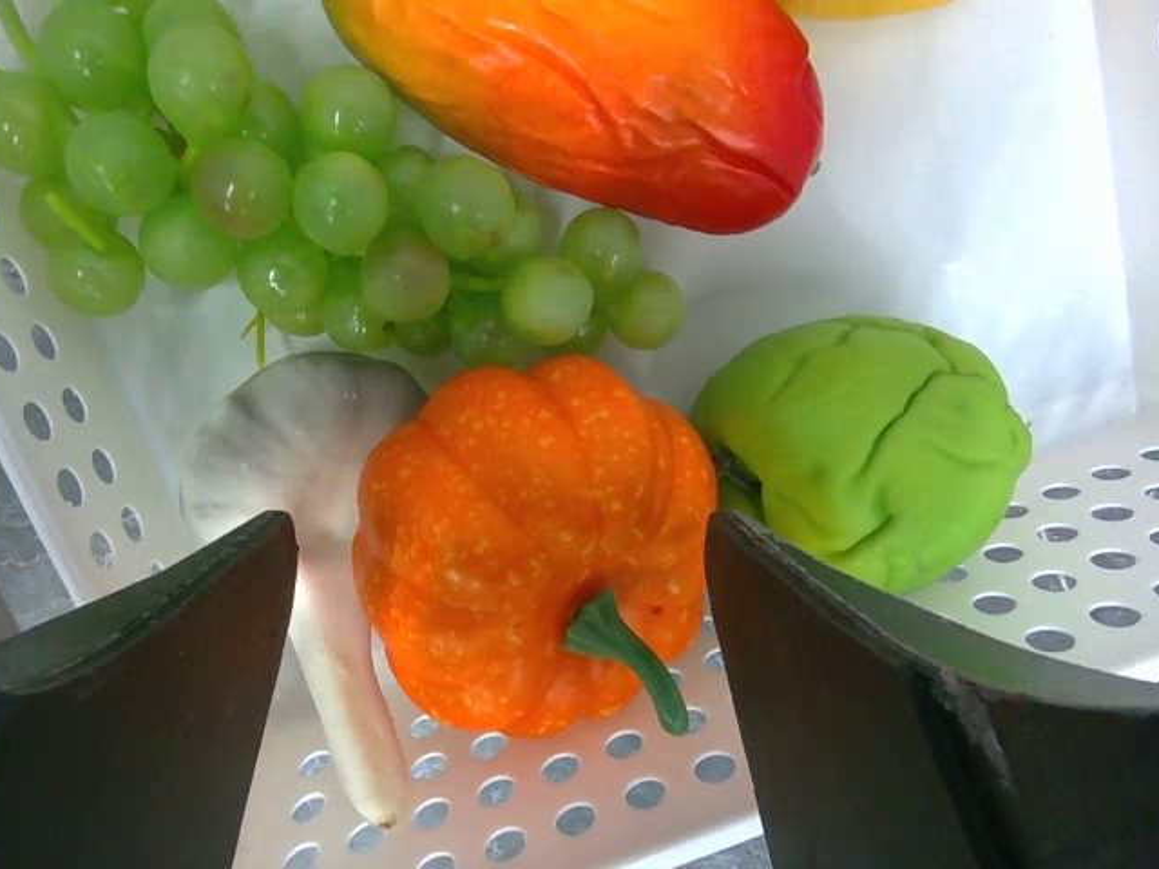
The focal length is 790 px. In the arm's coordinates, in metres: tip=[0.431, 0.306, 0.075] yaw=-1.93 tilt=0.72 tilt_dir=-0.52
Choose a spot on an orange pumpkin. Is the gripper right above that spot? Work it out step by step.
Orange pumpkin: at (536, 493)
Spot straight below the gripper: (500, 525)
Offset right in the picture ≈ 0.006 m
Offset up in the picture ≈ 0.007 m
Picture right, in the arm's axes = (cos(yaw), sin(yaw)) = (cos(-1.93), sin(-1.93)) = (-0.352, -0.936)
Picture up, in the arm's axes = (-sin(yaw), cos(yaw)) = (0.936, -0.352)
Move = offset right × picture right + offset up × picture up = 0.006 × (-0.352, -0.936) + 0.007 × (0.936, -0.352) = (0.004, -0.008) m
Goal = tip + move = (0.431, 0.306) + (0.004, -0.008) = (0.435, 0.298) m
Length of the move = √(0.004² + (-0.008)²) = 0.009 m
Lined up (within 0.02 m)? 0.009 < 0.02, so yes
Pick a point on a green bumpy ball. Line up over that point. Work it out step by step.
Green bumpy ball: at (855, 417)
Spot straight below the gripper: (500, 525)
Offset right in the picture ≈ 0.072 m
Offset up in the picture ≈ 0.019 m
Picture right, in the arm's axes = (cos(yaw), sin(yaw)) = (cos(-1.93), sin(-1.93)) = (-0.352, -0.936)
Picture up, in the arm's axes = (-sin(yaw), cos(yaw)) = (0.936, -0.352)
Move = offset right × picture right + offset up × picture up = 0.072 × (-0.352, -0.936) + 0.019 × (0.936, -0.352) = (-0.008, -0.074) m
Goal = tip + move = (0.431, 0.306) + (-0.008, -0.074) = (0.423, 0.232) m
Length of the move = √((-0.008)² + (-0.074)²) = 0.074 m
Lined up already (within 0.02 m)? 0.074 ≥ 0.02, so no
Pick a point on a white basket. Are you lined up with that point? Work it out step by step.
White basket: at (1033, 218)
Spot straight below the gripper: (500, 525)
Offset right in the picture ≈ 0.152 m
Offset up in the picture ≈ 0.065 m
Picture right, in the arm's axes = (cos(yaw), sin(yaw)) = (cos(-1.93), sin(-1.93)) = (-0.352, -0.936)
Picture up, in the arm's axes = (-sin(yaw), cos(yaw)) = (0.936, -0.352)
Move = offset right × picture right + offset up × picture up = 0.152 × (-0.352, -0.936) + 0.065 × (0.936, -0.352) = (0.007, -0.165) m
Goal = tip + move = (0.431, 0.306) + (0.007, -0.165) = (0.438, 0.141) m
Length of the move = √(0.007² + (-0.165)²) = 0.165 m
Lined up (within 0.02 m)? 0.165 ≥ 0.02, so no
